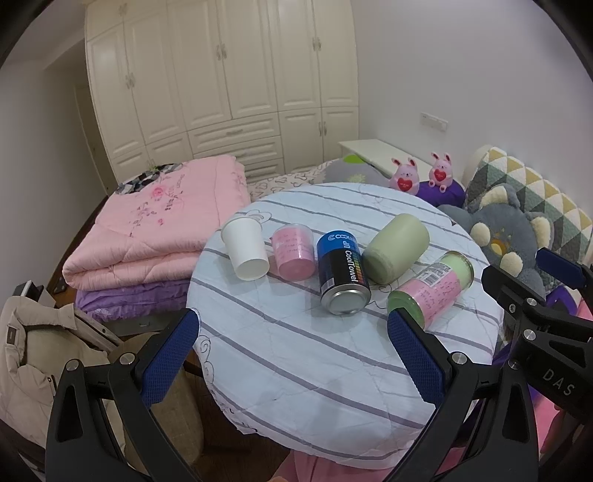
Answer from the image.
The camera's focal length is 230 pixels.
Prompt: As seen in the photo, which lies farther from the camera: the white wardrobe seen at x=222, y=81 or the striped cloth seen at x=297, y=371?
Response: The white wardrobe.

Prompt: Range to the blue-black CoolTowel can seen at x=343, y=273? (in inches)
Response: 10.5 inches.

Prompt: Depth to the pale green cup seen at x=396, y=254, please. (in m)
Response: 0.293 metres.

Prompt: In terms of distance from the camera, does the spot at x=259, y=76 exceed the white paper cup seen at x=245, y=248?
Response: Yes.

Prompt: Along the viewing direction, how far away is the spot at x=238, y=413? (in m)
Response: 0.203 metres.

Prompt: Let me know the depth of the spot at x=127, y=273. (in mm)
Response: 734 millimetres.

